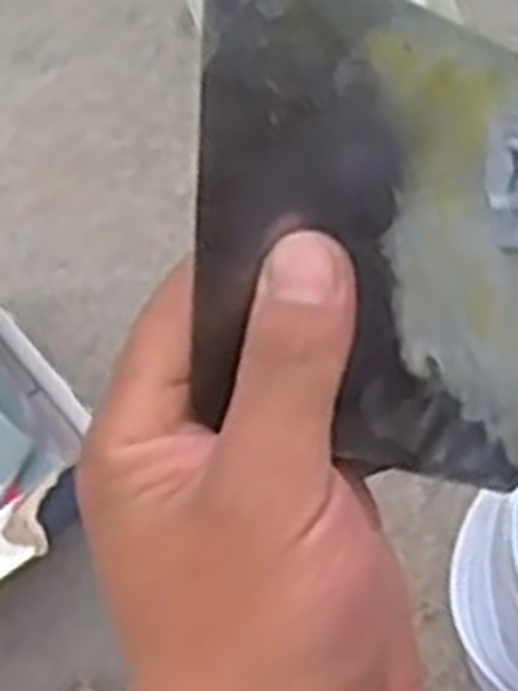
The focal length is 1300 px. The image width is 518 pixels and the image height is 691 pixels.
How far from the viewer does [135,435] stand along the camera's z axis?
11.86 inches

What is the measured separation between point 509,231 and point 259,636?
0.12 metres

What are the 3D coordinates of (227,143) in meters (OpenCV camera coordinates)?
(-0.007, -0.044, 0.284)

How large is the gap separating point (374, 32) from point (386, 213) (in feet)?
0.14

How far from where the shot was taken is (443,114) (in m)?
0.30

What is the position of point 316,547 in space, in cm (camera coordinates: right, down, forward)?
(1.2, 4.1, 27.6)

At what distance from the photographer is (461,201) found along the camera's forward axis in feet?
1.02

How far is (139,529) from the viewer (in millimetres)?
289

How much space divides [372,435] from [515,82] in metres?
0.10

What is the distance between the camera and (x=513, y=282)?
327mm

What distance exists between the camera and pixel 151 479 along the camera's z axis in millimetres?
297

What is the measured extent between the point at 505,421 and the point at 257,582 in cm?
10.3

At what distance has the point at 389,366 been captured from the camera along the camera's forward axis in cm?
32.5

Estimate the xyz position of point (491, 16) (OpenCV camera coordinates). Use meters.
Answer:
(0.152, -0.215, 0.827)

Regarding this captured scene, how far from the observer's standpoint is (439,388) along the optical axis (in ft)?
1.09

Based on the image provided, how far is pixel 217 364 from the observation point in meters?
0.30
